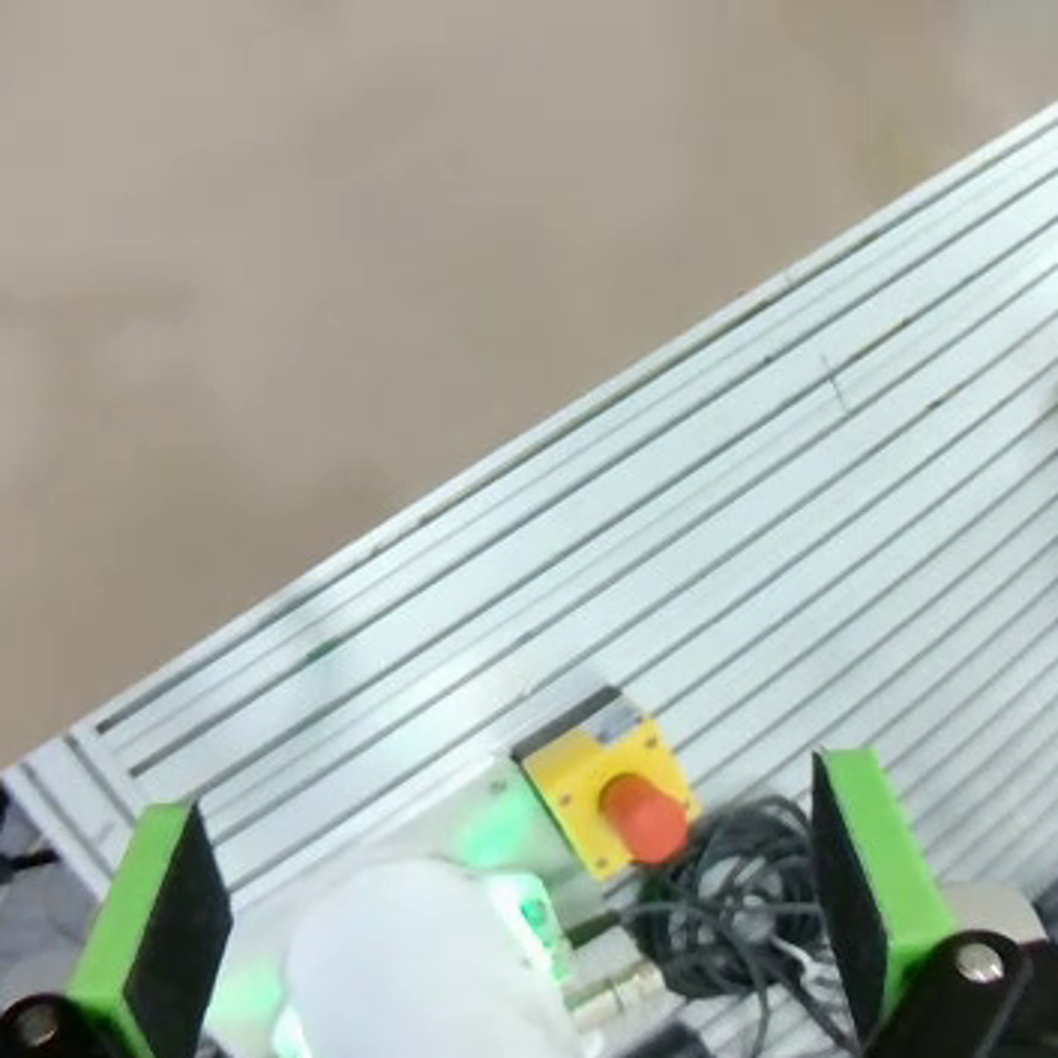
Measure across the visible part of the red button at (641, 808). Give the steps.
Actual span ≈ 5.4 cm
Edges: (617, 776), (676, 856)
Apparent span = √((676 − 617)² + (856 − 776)²) = 99 px
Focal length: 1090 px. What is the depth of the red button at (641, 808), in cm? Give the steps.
Depth = focal length × actual span / apparent span = 1090 × 5.4 / 99 = 59.5 cm
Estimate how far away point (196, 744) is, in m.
0.565
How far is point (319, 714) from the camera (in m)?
0.584
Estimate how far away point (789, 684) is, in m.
0.678
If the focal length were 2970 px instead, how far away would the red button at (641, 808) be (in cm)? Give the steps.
Depth = focal length × actual span / apparent span = 2970 × 5.4 / 99 = 162.0 cm
